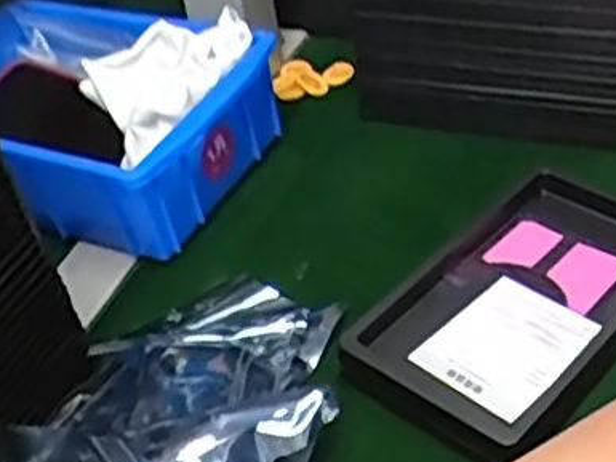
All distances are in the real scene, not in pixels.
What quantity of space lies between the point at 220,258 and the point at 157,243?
0.033 metres

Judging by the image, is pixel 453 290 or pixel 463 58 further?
pixel 463 58

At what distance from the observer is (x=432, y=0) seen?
1.613 feet

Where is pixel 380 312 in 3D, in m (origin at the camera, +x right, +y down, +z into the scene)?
(0.032, 0.037, 0.420)

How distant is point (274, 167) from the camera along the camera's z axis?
0.550m

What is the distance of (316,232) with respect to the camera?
1.651ft

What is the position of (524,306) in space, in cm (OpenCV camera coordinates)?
(9.8, 3.4, 42.1)

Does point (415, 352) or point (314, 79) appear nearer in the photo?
point (415, 352)

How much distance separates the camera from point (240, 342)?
1.411 feet

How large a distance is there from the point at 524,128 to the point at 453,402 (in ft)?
0.678

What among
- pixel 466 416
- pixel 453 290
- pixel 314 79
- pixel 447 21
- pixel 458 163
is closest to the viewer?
pixel 466 416

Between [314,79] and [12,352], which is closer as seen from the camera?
[12,352]

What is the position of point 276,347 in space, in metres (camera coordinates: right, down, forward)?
(-0.014, 0.053, 0.427)

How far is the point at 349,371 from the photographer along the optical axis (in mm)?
400

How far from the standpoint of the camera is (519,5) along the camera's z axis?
48.0cm

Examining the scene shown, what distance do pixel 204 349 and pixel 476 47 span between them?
8.65 inches

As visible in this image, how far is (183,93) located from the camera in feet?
1.631

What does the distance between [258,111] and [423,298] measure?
0.546 feet

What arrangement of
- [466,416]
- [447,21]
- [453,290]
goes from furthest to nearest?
[447,21] > [453,290] > [466,416]

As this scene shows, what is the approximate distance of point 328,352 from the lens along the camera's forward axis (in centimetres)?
40.7

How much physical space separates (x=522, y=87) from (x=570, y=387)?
195mm

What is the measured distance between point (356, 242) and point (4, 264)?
0.612 ft

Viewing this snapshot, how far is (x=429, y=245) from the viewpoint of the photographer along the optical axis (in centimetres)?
50.6
